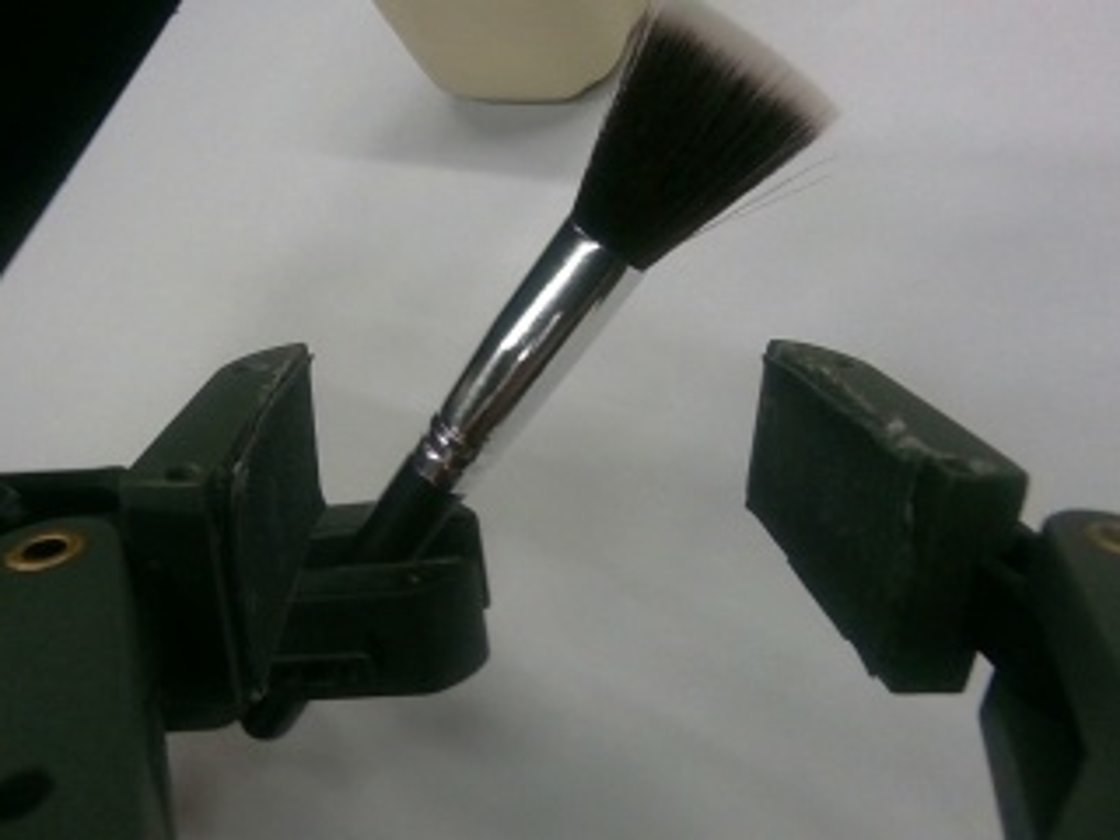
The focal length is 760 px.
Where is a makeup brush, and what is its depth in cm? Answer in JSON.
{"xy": [715, 113], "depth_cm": 9.5}
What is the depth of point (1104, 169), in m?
0.177
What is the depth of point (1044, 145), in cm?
18.6
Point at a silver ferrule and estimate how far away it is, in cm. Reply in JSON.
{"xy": [579, 285], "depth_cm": 11.1}
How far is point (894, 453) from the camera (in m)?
0.076
